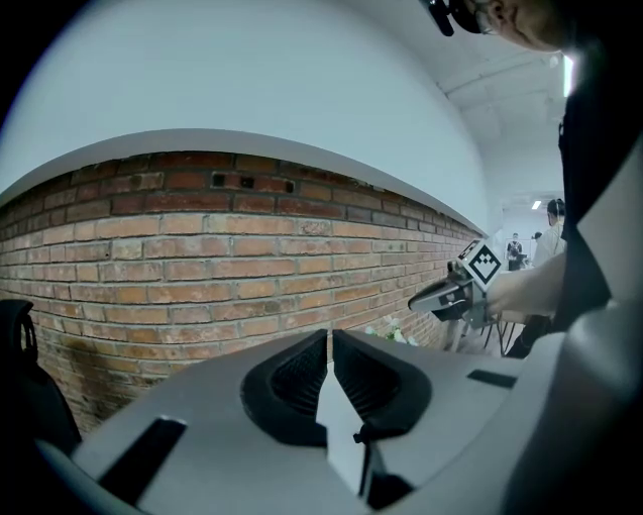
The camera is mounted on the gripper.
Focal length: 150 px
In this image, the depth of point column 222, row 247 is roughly 14 in.
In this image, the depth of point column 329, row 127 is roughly 12 in.
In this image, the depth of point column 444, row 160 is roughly 25 in.
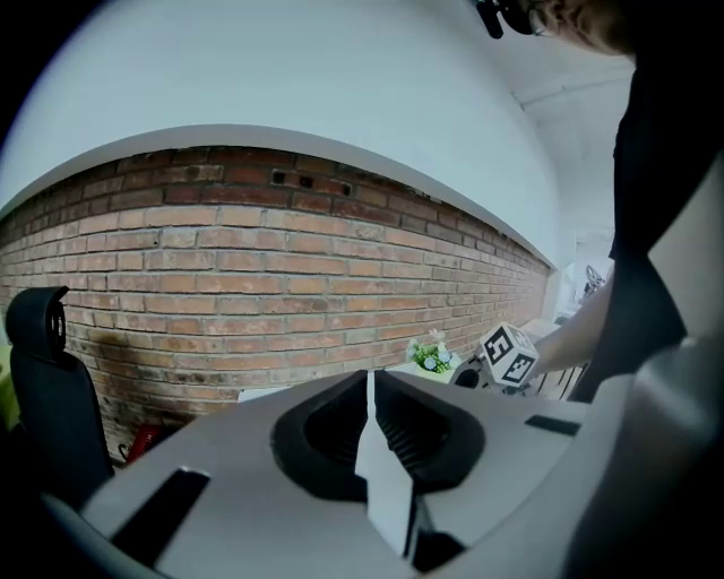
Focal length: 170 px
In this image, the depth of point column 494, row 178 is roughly 22 in.
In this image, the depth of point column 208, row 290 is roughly 14 in.
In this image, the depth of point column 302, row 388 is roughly 3 in.
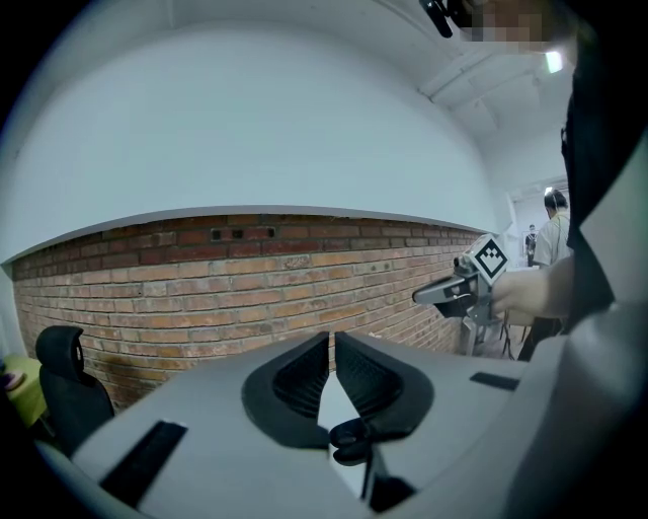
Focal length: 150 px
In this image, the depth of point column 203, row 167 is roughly 13 in.
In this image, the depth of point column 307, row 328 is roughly 23 in.
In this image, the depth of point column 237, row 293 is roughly 19 in.
